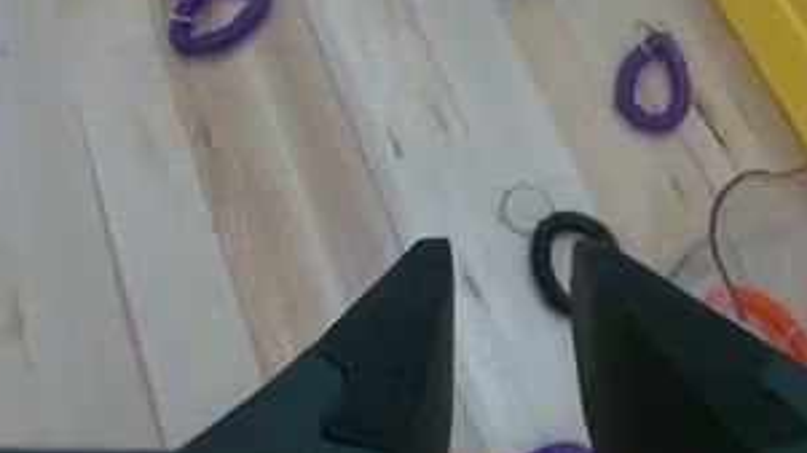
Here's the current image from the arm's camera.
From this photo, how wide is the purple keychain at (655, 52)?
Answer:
Probably around 3.9 centimeters.
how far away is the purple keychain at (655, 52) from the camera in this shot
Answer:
It's 46.7 centimeters away.
